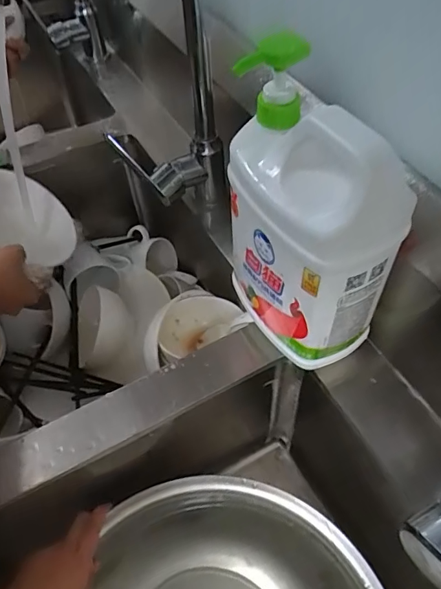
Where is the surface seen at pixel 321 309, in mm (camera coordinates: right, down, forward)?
(78, 11, 353)

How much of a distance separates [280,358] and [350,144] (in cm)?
24.2

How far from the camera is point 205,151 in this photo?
0.546m

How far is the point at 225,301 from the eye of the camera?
2.008 feet

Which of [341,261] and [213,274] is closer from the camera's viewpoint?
[341,261]

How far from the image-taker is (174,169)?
1.833ft

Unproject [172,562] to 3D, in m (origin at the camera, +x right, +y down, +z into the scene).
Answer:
(-0.055, 0.311, 0.531)

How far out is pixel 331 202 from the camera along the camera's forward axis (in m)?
0.297

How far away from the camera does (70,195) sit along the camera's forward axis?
0.816m

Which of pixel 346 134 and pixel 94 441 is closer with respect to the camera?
pixel 346 134

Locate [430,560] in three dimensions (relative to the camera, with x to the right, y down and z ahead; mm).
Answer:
(136, 172, 296)

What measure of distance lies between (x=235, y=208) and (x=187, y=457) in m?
0.326

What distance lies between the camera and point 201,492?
509mm

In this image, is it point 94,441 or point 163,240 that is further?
point 163,240

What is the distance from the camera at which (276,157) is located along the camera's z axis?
328 mm

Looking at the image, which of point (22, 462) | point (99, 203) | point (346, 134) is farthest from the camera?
point (99, 203)

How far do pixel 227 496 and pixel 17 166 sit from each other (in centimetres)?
53.4

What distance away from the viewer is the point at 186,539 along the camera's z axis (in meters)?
0.527

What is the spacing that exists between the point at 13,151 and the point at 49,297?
0.732 ft

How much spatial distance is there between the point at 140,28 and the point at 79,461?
828 millimetres

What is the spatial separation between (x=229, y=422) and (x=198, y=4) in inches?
17.26

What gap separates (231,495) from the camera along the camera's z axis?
510 mm

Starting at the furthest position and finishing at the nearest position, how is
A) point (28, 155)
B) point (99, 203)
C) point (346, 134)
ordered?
point (99, 203)
point (28, 155)
point (346, 134)
